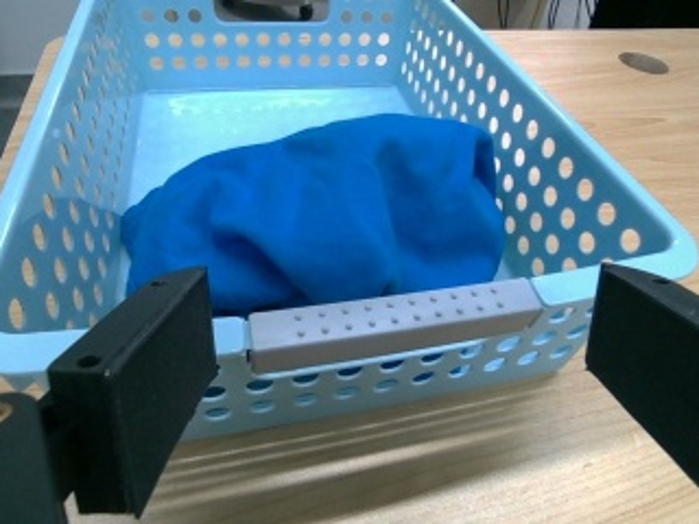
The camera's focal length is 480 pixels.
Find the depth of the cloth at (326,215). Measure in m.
0.149 m
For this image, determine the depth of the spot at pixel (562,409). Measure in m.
0.200 m
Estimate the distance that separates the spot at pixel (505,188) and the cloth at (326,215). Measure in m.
0.132 m
